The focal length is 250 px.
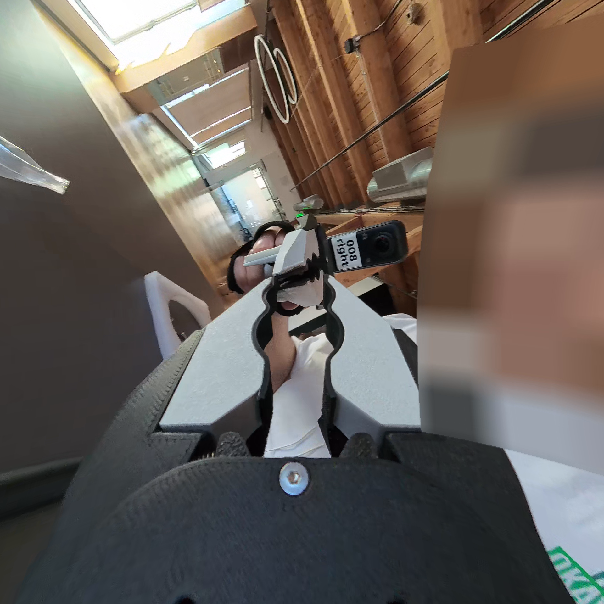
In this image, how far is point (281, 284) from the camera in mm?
160

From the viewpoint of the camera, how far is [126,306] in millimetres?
230

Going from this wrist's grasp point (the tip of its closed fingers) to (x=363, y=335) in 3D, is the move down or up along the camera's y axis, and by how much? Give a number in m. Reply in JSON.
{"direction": "down", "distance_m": 0.026}

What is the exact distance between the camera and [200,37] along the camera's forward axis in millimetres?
4455

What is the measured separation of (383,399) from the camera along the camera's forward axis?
0.227ft

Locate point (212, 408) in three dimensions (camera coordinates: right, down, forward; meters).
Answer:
(-0.024, 0.028, 0.068)

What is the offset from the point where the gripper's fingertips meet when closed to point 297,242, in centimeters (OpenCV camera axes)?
(-0.3, -2.8, 2.9)

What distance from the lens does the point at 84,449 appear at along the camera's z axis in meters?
0.14

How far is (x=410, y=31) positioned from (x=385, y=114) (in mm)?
713

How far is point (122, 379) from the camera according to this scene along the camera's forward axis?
0.19m

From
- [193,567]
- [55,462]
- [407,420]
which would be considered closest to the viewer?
[193,567]

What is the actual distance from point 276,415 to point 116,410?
0.22 metres

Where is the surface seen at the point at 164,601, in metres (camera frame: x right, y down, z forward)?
(-0.020, 0.044, 0.037)

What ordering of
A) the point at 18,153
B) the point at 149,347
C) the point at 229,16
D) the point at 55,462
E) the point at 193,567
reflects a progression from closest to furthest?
the point at 193,567
the point at 55,462
the point at 18,153
the point at 149,347
the point at 229,16

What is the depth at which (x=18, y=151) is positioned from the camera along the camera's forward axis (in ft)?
0.55

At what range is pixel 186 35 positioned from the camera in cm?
442.5

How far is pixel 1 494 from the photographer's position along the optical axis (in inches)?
3.86

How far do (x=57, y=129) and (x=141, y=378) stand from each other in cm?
27.3

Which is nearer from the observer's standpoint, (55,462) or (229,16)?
(55,462)

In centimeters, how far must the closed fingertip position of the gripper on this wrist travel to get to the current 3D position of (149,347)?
17.0

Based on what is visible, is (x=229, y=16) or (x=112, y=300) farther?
(x=229, y=16)

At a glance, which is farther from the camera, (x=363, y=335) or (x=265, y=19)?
(x=265, y=19)

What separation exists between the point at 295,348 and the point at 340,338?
0.39 m

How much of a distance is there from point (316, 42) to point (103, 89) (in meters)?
3.31

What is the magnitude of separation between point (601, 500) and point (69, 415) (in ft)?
1.20

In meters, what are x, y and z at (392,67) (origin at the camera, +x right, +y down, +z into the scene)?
(1.078, -2.806, 3.032)

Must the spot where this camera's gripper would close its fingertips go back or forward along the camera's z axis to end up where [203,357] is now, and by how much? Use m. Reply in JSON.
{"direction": "back", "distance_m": 0.070}
